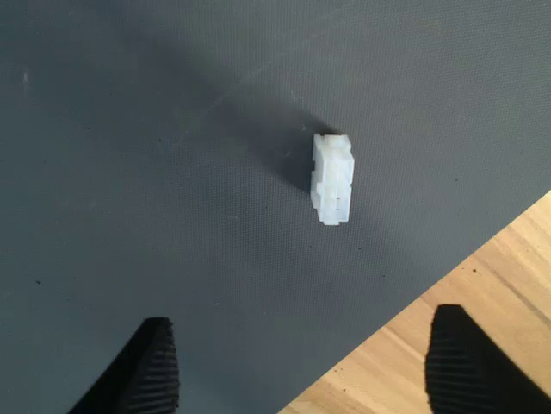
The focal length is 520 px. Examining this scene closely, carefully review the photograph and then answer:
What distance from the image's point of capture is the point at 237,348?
227 mm

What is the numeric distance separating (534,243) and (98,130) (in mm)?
171

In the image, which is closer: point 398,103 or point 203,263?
point 398,103

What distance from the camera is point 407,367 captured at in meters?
0.23

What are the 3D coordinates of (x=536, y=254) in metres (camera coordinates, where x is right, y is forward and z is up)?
(0.104, 0.211, -0.019)

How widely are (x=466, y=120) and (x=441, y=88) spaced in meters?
0.01

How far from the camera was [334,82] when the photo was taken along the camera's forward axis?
17.9 centimetres

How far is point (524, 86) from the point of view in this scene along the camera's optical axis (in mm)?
181

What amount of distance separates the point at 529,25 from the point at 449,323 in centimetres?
11.7

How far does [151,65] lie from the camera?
6.91 inches

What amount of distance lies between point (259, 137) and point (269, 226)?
0.118ft

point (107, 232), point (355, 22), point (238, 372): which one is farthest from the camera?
point (238, 372)

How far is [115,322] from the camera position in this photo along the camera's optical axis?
220mm

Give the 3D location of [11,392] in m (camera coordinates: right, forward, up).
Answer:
(-0.118, 0.235, -0.083)

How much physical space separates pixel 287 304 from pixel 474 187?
8.7 cm

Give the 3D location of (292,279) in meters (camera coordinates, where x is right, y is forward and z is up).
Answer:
(0.007, 0.213, -0.029)

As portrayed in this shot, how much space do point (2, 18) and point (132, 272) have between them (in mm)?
100

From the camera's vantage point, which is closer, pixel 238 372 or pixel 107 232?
pixel 107 232

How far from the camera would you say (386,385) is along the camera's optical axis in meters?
0.24

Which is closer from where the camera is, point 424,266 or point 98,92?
point 98,92

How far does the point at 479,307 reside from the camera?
22.2 cm

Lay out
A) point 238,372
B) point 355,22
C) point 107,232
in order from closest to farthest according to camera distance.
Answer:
point 355,22, point 107,232, point 238,372

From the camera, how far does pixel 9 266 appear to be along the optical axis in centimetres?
20.7
